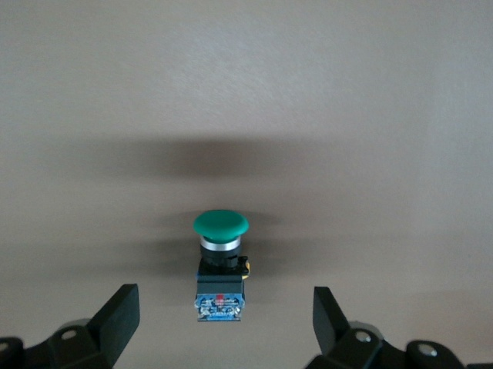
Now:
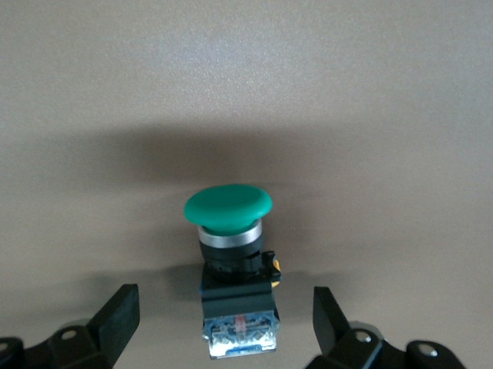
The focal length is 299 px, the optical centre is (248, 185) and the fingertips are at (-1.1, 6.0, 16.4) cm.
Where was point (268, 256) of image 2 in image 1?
[242, 259]
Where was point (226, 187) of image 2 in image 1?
[222, 211]
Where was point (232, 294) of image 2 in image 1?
[216, 280]
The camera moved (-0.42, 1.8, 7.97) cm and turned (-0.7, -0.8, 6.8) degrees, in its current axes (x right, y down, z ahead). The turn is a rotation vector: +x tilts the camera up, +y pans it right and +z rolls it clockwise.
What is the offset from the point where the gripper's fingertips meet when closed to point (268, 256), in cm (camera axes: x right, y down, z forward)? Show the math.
In image 1: (242, 259)
Lens distortion: small
Without the rotation = (242, 259) rotated by (0.7, 0.8, -6.8) degrees = (255, 255)
Shift in x = 255 − 268 = -13 px
Pixels from centre = 255 − 248 = 7 px
Depth = (focal length × move right − pixels from centre × move ahead) / shift = (299 × (-0.42) − 7 × 7.97) / (-13) = (-125.58 − 55.79) / (-13) = -181.37 / (-13) = 14.0 cm
Right of the camera = (x − centre x) × depth / focal length = (268 − 248) × 14.0 / 299 = 0.9 cm
Down from the camera = (y − centre y) × depth / focal length = (256 − 185) × 14.0 / 299 = 3.3 cm
From the fingertips = (right, down, depth) − fingertips = (0.9, 3.3, 14.0) − (-1.1, 6.0, 16.4) = (2.0, -2.7, -2.4) cm
Would closing now pinch that exact spot? no
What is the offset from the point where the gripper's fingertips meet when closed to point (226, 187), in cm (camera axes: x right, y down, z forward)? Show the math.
In image 1: (222, 211)
Lens distortion: small
Without the rotation = (222, 211) rotated by (0.7, 0.8, -6.8) degrees = (229, 210)
Shift in y = 210 − 187 = 23 px
Pixels from centre = 210 − 185 = 25 px
Depth = (focal length × move down − pixels from centre × move ahead) / shift = (299 × 1.8 − 25 × 7.97) / 23 = (538.2 − 199.25) / 23 = 338.95 / 23 = 14.7 cm
Right of the camera = (x − centre x) × depth / focal length = (226 − 248) × 14.7 / 299 = -1.1 cm
Down from the camera = (y − centre y) × depth / focal length = (187 − 185) × 14.7 / 299 = 0.1 cm
From the fingertips = (right, down, depth) − fingertips = (-1.1, 0.1, 14.7) − (-1.1, 6.0, 16.4) = (0.0, -5.9, -1.7) cm
Would closing now pinch that exact spot? no
